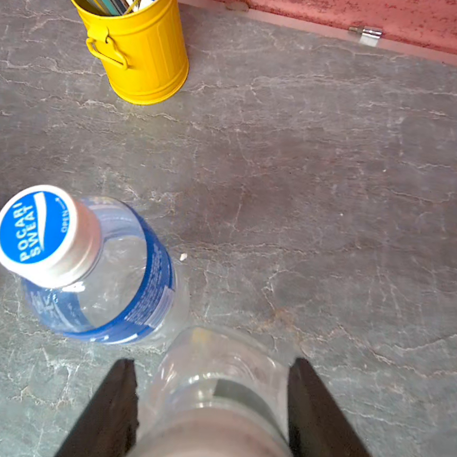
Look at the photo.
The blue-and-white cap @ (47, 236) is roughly four centimetres across.
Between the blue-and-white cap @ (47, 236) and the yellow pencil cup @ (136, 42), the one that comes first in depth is the blue-and-white cap.
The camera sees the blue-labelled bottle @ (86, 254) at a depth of thirteen centimetres.
